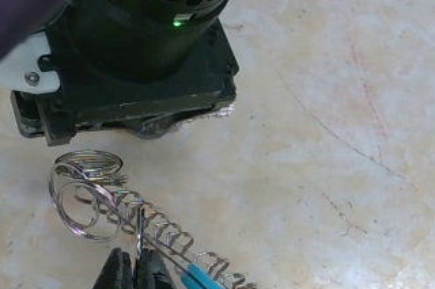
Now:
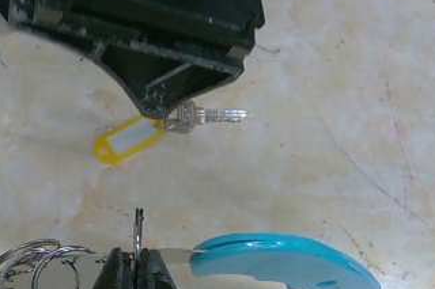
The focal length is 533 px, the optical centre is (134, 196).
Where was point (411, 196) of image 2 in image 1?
[386, 153]
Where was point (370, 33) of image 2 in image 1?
[331, 0]
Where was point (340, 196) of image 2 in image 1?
[315, 160]
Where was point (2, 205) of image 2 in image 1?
out of view
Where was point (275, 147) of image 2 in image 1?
[245, 119]
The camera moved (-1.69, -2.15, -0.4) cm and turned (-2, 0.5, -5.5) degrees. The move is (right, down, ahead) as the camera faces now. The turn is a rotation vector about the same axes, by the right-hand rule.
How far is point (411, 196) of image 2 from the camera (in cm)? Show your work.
In image 1: (386, 153)
Lens distortion: small
With the camera's turn undone = (386, 153) rotated by (2, -0.5, 5.5) degrees = (385, 159)
Shift in y = 159 - 196 = -37 px
Pixels from centre = 159 - 196 = -37 px
Depth = (focal length * move down - pixels from centre * move ahead) / shift = (533 * (-2.15) - (-37) * (-0.4)) / (-37) = (-1145.95 - 14.8) / (-37) = -1160.75 / (-37) = 31.4 cm
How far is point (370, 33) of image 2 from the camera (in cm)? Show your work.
In image 1: (331, 0)
Lens distortion: small
With the camera's turn undone = (331, 0) rotated by (2, -0.5, 5.5) degrees = (347, -1)
Shift in y = -1 - 33 = -34 px
Pixels from centre = -1 - 196 = -197 px
Depth = (focal length * move down - pixels from centre * move ahead) / shift = (533 * (-2.15) - (-197) * (-0.4)) / (-34) = (-1145.95 - 78.8) / (-34) = -1224.75 / (-34) = 36.0 cm
